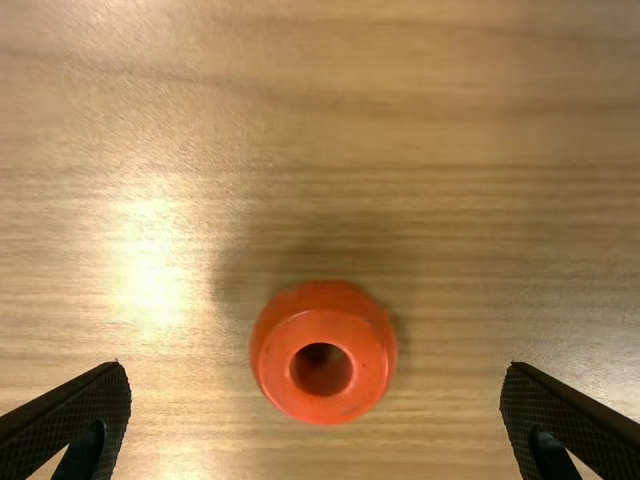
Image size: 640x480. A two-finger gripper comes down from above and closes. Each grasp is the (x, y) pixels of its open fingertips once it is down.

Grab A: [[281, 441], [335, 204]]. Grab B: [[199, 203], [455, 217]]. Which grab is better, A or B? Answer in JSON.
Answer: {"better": "A", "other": "misses"}

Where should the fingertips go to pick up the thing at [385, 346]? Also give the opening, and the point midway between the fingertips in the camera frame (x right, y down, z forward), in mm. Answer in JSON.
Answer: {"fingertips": [[219, 334], [424, 342]], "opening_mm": 65, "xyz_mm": [2, 30, 122]}

